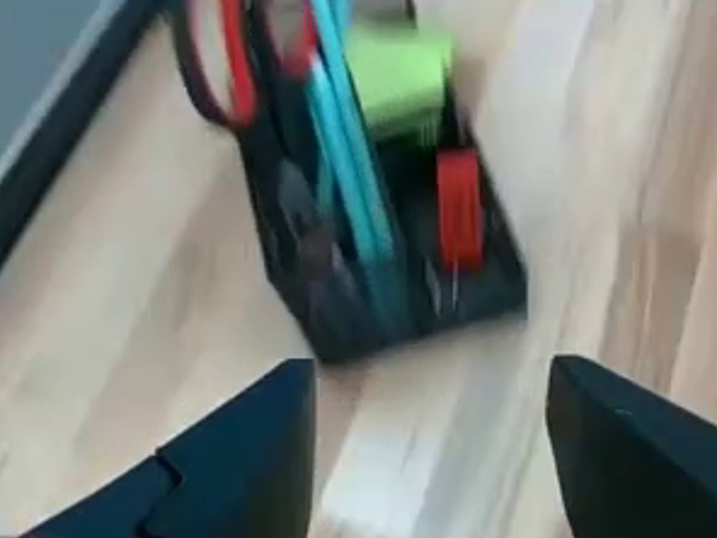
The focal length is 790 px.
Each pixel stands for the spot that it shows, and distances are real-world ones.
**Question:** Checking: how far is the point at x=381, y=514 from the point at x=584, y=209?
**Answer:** 7.1 inches.

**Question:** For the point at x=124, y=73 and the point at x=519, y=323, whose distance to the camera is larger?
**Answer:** The point at x=124, y=73.

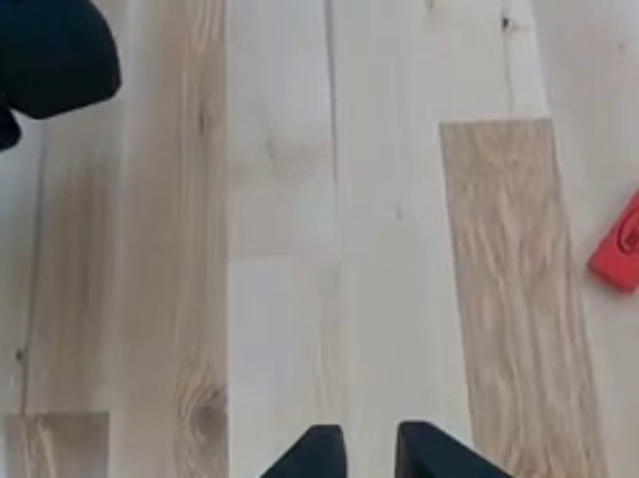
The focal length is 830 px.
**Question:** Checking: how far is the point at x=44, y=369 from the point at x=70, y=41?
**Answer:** 4.7 inches.

